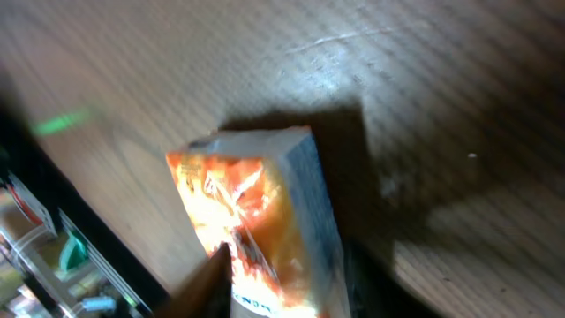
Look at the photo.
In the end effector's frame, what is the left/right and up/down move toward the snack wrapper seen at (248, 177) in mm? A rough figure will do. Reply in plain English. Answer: Approximately 8 mm left and 34 mm up.
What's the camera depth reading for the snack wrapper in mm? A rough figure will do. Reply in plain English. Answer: I'd say 78 mm.
